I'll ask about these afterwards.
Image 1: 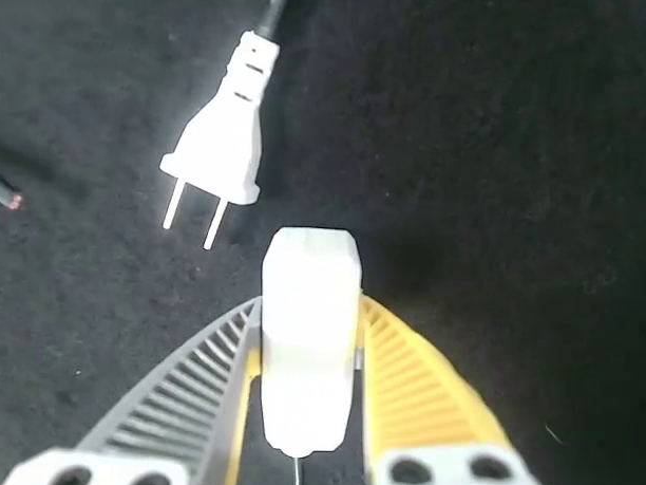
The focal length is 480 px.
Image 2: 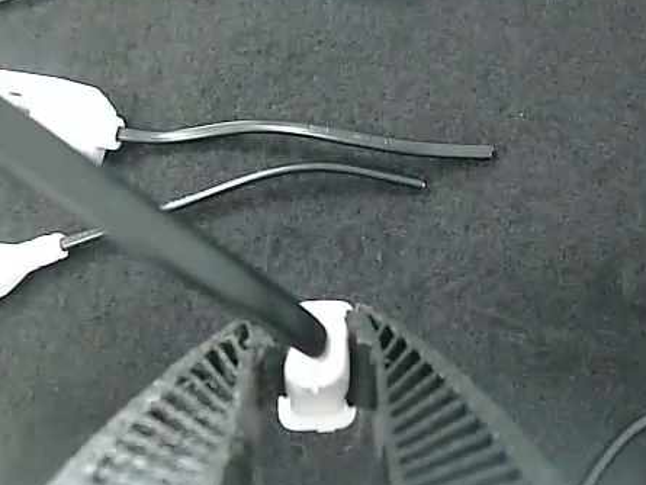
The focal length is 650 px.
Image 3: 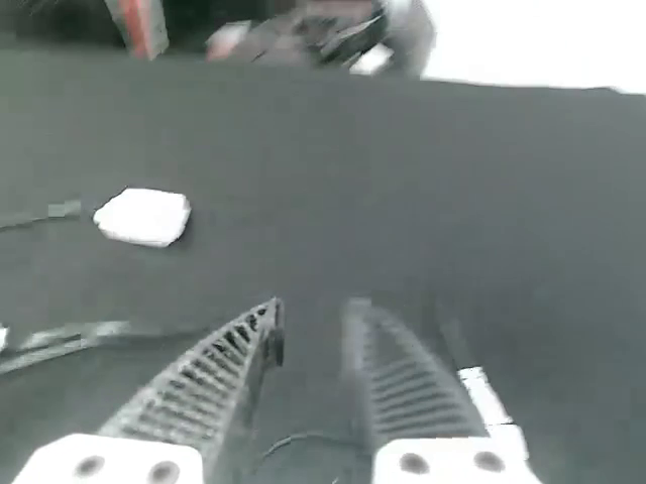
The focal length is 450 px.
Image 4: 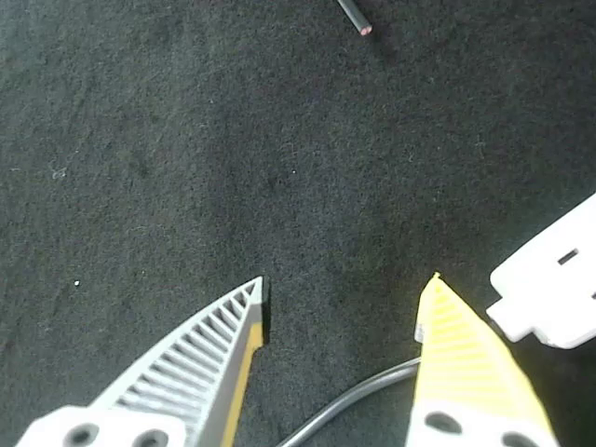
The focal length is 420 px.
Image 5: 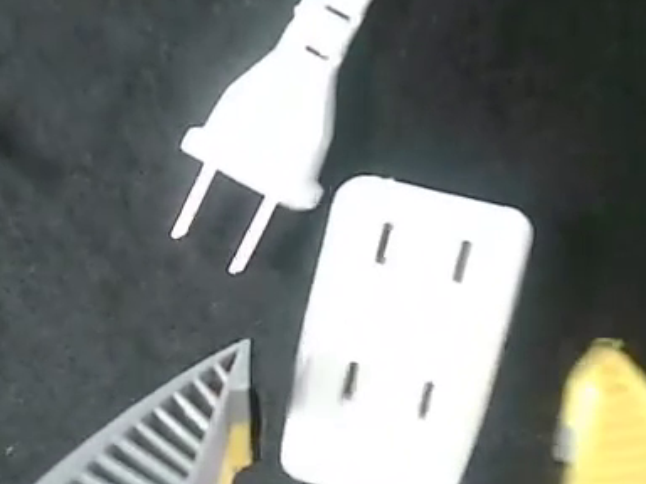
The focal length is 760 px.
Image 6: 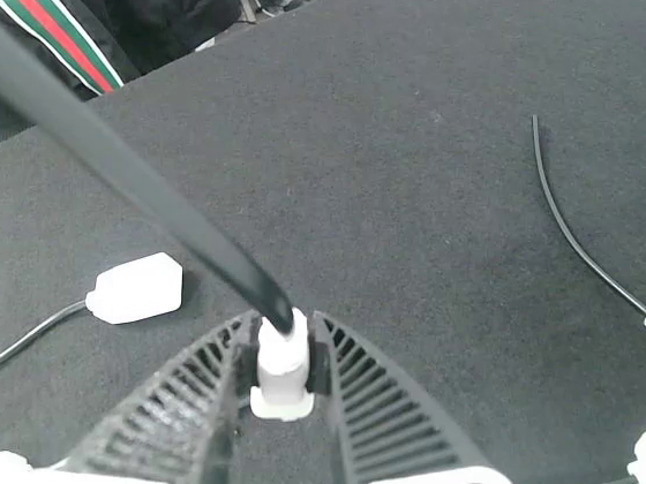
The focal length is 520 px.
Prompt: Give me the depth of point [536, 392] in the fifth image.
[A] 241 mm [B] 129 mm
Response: B

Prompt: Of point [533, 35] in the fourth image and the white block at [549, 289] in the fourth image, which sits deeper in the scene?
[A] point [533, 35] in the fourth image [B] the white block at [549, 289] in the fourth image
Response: A

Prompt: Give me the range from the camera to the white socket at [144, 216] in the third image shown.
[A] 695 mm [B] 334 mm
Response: B

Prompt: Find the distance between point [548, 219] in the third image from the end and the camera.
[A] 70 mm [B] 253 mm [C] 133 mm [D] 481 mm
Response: C

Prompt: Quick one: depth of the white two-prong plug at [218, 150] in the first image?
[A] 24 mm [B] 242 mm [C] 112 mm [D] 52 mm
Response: C

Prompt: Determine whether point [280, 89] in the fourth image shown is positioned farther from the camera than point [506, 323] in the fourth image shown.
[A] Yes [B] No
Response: A

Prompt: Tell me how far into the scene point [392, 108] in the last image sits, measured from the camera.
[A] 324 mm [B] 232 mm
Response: A

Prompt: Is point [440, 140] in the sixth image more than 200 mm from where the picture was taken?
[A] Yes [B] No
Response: A

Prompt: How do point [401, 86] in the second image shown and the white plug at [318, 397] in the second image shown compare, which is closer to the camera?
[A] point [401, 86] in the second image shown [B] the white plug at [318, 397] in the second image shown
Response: B

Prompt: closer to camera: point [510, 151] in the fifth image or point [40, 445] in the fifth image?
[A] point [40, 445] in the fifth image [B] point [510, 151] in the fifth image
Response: B

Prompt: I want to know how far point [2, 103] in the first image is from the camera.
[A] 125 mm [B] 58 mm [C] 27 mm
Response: A

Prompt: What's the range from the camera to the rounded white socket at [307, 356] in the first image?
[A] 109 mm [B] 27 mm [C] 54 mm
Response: A

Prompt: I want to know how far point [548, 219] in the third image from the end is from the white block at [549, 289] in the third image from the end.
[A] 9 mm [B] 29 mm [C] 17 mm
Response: B

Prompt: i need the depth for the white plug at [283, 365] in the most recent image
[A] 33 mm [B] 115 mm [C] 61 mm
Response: B

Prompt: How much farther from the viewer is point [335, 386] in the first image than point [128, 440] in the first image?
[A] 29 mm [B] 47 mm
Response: A

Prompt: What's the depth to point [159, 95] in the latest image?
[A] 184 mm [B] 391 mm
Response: B

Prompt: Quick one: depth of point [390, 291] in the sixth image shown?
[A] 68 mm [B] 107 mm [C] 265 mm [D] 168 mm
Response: C

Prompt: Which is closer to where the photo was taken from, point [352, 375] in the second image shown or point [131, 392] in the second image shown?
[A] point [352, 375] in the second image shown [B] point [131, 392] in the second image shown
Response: A

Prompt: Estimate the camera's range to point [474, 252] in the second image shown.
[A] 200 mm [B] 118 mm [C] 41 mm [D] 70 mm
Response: A

